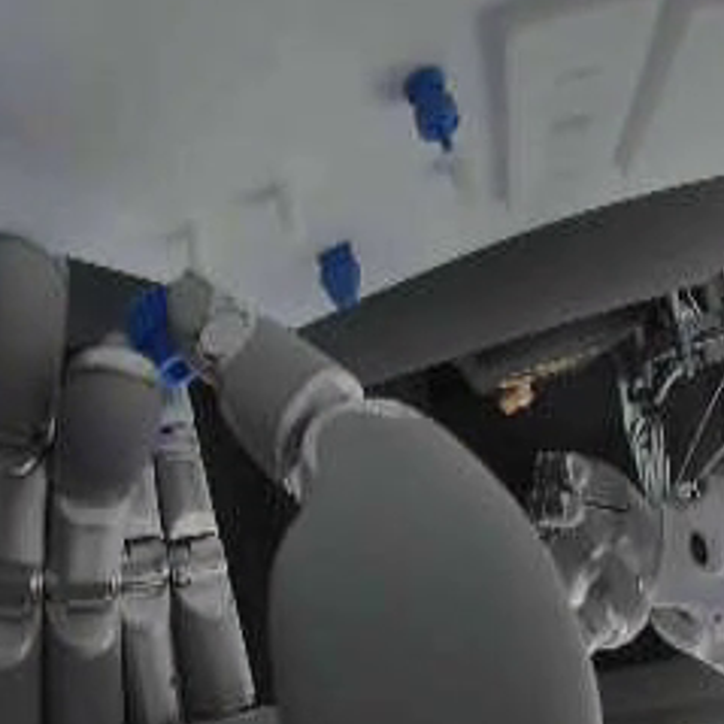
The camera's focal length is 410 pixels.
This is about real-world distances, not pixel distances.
Straight-line distance, the spot at x=371, y=137 to the spot at x=504, y=374: 141.0 centimetres.
The camera is separated from the spot at x=443, y=289 by 35.6 centimetres.
When the spot at x=95, y=98 and the spot at x=504, y=374 are compared by distance to the camera, the closer is the spot at x=95, y=98.
